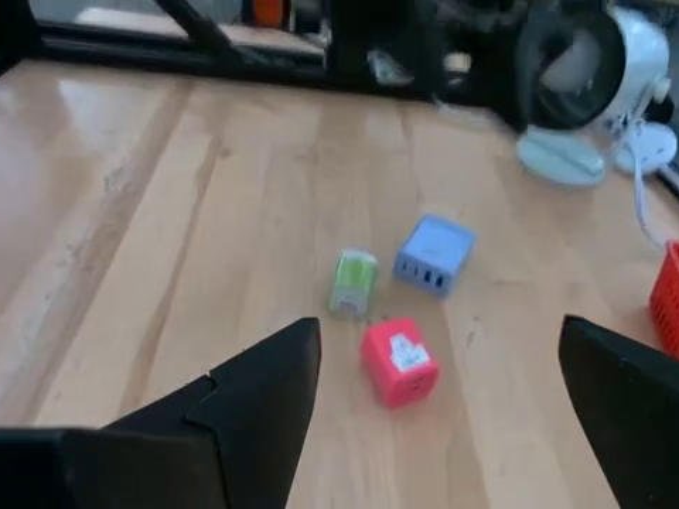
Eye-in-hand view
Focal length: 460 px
<question>Quick one: depth of the blue block seen at (433, 255) (mm)?</question>
<answer>328 mm.</answer>
<question>Verify: TCP axis passes within 30 mm of the blue block seen at (433, 255).</question>
<answer>Nope.</answer>
